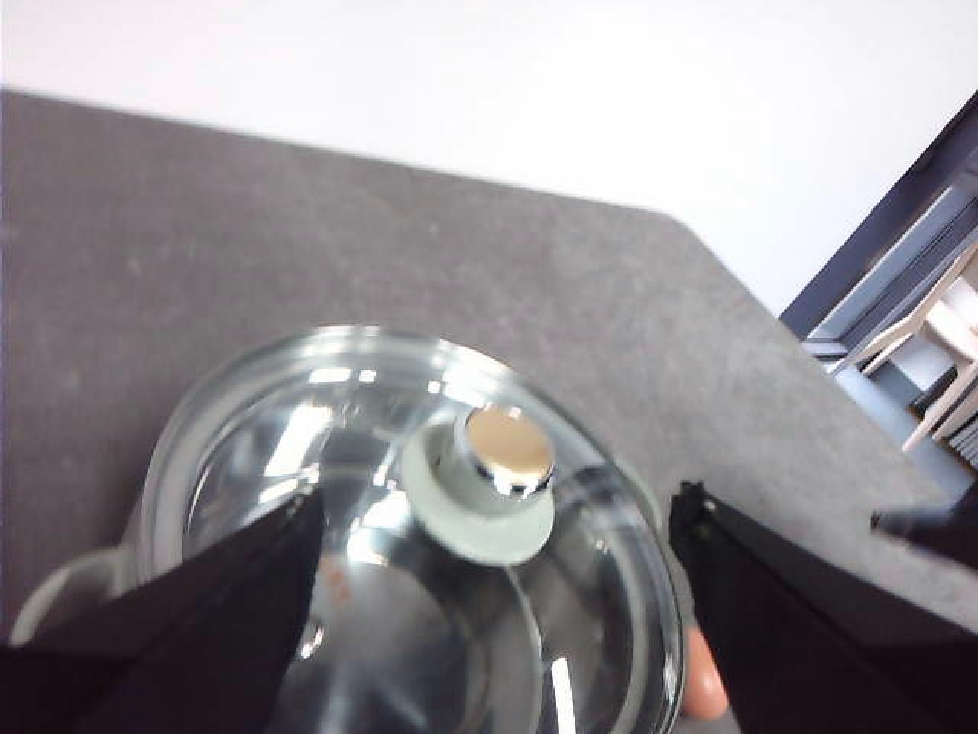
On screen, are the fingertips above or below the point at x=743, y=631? The fingertips appear above the point at x=743, y=631 in the image.
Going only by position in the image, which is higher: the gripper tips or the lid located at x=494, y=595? The gripper tips are higher in the image.
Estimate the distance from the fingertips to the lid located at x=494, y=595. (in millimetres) That's about 284 millimetres.
